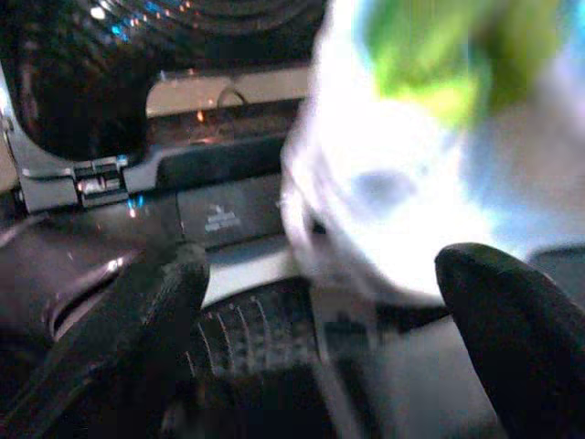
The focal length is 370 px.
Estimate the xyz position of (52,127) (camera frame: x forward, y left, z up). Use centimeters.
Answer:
(37.4, 24.9, 9.6)

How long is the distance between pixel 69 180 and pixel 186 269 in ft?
1.179

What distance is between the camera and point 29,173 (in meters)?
0.358

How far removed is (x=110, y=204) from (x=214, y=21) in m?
0.255

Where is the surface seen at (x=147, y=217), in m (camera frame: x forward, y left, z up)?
(0.408, 0.165, 0.005)

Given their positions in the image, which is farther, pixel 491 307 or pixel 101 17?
pixel 101 17

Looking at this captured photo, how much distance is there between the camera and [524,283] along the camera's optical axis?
2.76 inches

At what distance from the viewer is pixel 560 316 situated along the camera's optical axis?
6.2 centimetres

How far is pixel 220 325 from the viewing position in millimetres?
556

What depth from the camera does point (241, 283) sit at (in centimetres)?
51.7

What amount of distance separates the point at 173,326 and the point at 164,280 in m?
0.011

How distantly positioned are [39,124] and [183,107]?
0.146m

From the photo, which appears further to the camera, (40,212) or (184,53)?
(184,53)

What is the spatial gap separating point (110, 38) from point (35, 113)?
0.117m

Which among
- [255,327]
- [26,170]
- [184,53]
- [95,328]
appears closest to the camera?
[95,328]

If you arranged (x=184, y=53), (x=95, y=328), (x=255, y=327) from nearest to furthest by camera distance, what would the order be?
(x=95, y=328), (x=184, y=53), (x=255, y=327)

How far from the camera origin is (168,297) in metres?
0.072

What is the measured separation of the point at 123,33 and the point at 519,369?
0.486 m

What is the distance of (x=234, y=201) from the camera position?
443 millimetres

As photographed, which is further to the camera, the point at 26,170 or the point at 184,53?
the point at 184,53

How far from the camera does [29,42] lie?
0.375 metres

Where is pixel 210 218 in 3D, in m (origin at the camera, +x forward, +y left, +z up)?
(0.437, 0.102, 0.004)

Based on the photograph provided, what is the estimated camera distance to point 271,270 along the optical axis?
527 millimetres
